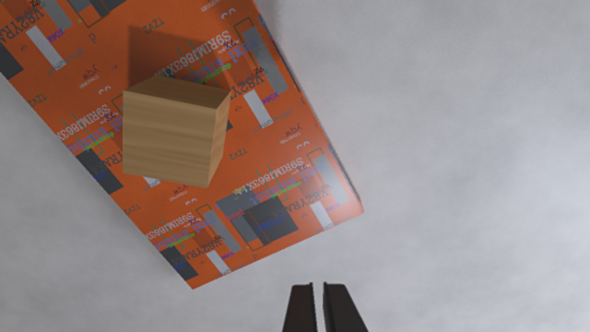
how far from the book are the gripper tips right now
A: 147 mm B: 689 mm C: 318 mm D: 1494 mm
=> A
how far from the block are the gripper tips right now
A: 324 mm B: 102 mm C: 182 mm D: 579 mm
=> B
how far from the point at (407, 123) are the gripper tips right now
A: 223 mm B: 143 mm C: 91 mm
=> B
